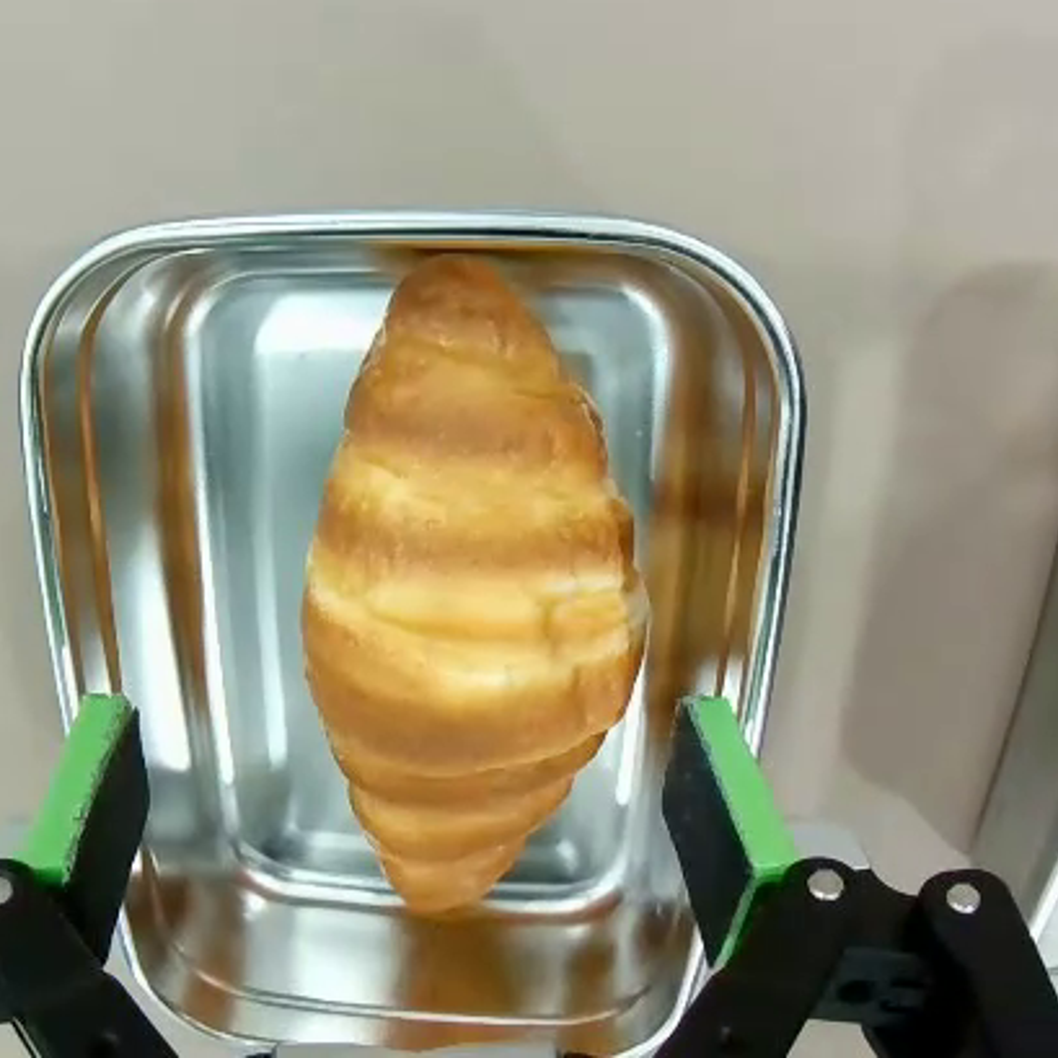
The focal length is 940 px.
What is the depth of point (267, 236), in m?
0.143
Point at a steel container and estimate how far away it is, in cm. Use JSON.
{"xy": [208, 441], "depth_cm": 20.4}
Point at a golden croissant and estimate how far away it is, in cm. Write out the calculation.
Location: (477, 606)
Edges: (306, 589), (642, 589)
Span in the image = 642 − 306 = 336 px
Actual span ≈ 6.1 cm
Depth = focal length × actual span / span in the image = 940 × 6.1 / 336 = 17.1 cm
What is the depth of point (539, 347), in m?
0.166
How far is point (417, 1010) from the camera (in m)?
0.199
